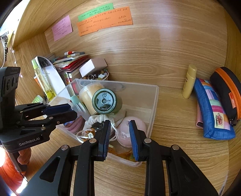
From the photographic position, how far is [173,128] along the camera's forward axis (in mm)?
180

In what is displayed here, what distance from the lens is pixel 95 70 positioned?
0.28 metres

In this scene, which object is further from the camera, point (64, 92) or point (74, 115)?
point (64, 92)

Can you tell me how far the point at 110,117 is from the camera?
0.508 feet

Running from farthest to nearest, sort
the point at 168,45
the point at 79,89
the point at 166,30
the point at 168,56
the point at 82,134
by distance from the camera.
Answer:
the point at 79,89
the point at 168,56
the point at 168,45
the point at 166,30
the point at 82,134

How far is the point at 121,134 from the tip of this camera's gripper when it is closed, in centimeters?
3.5

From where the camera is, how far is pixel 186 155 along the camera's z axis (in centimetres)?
5.1

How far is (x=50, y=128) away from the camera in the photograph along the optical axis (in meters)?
0.10

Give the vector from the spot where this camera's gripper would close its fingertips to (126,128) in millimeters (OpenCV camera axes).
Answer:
(12, 14, 27)

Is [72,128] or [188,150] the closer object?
[188,150]

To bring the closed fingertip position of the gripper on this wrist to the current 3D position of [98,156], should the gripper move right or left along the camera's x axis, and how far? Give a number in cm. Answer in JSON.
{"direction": "left", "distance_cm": 1.8}

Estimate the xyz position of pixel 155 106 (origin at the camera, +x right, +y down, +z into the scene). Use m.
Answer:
(0.062, 0.011, 0.148)

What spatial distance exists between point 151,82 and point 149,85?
127mm

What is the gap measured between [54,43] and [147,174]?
1.856 feet

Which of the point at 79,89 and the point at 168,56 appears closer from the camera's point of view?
the point at 168,56

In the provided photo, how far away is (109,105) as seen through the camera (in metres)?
0.14

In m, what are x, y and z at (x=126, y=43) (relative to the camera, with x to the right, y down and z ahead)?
(0.022, -0.175, 0.249)

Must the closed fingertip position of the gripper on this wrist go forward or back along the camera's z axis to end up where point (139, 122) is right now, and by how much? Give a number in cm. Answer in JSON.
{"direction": "forward", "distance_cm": 3.5}

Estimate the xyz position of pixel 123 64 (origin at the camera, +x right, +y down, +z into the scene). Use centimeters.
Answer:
(1.6, -12.1, 30.2)

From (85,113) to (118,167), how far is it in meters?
0.14

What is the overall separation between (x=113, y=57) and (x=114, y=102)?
8.73 inches

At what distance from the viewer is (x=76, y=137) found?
0.12 metres

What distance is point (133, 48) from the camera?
0.25 metres

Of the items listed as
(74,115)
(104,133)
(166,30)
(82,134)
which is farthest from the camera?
(166,30)

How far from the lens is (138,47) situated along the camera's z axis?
0.25m

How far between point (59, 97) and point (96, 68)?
145 mm

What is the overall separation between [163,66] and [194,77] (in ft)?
0.34
